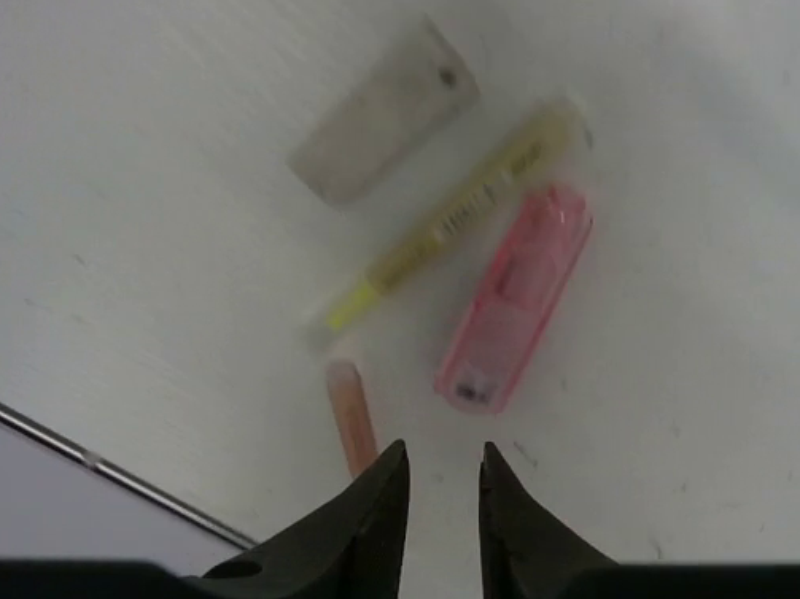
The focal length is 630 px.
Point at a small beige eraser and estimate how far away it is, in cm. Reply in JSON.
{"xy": [422, 85], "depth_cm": 16.1}
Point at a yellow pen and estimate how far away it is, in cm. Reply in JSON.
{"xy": [541, 140], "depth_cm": 17.0}
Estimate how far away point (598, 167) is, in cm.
17.9
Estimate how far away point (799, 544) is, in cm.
26.5
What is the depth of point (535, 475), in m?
0.260
